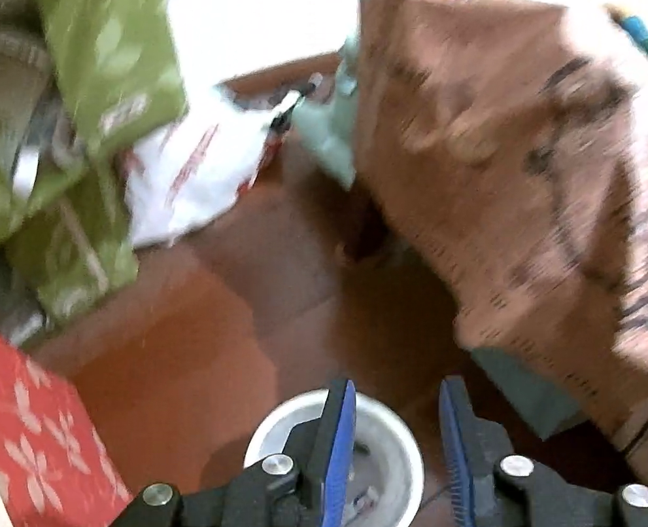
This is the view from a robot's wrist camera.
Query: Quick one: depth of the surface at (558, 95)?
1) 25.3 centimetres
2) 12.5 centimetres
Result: 1) 25.3 centimetres
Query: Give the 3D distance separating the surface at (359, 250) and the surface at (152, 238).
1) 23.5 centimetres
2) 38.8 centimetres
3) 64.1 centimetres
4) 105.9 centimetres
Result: 2) 38.8 centimetres
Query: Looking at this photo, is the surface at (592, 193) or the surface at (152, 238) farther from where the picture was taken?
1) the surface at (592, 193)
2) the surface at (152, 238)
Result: 2) the surface at (152, 238)
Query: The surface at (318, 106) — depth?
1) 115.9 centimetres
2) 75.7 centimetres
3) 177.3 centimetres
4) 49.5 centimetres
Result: 2) 75.7 centimetres
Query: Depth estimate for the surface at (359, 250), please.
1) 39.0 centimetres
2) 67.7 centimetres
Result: 2) 67.7 centimetres
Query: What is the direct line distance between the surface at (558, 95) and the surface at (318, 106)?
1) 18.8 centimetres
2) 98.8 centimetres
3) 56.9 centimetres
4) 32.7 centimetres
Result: 3) 56.9 centimetres
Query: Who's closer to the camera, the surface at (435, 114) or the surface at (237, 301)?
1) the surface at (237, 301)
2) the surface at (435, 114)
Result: 2) the surface at (435, 114)
